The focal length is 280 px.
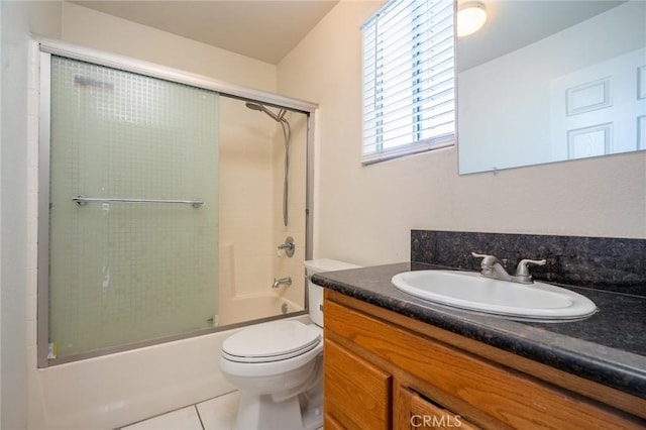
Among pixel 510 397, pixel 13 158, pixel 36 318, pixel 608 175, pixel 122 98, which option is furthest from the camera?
pixel 122 98

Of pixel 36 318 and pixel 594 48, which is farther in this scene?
pixel 36 318

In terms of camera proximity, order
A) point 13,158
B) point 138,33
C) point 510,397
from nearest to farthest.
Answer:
1. point 510,397
2. point 13,158
3. point 138,33

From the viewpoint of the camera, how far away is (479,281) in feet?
2.86

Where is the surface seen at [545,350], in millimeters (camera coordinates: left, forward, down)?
(-327, 417, 199)

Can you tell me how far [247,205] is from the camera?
8.20 ft

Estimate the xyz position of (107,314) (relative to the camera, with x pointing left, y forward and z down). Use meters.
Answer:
(1.10, 1.45, 0.51)

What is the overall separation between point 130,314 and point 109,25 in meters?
1.94

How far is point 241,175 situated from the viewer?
2.46 m

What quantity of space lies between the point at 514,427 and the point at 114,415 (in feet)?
5.50

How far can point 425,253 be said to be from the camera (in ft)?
3.87

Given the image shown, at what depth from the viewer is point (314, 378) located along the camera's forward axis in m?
1.36

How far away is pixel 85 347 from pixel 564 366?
71.4 inches

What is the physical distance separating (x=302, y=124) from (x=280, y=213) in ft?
2.59

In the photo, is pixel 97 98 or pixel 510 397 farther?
pixel 97 98

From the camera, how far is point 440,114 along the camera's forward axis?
1.19 m

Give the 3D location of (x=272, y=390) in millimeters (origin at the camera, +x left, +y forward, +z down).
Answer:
(209, 1166, 719)

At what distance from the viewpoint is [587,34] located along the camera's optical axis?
81 centimetres

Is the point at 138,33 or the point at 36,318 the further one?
the point at 138,33

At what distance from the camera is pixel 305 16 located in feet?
6.36

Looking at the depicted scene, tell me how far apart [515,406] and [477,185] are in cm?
77

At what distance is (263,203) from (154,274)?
1.15 metres

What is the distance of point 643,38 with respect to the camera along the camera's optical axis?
2.35 feet
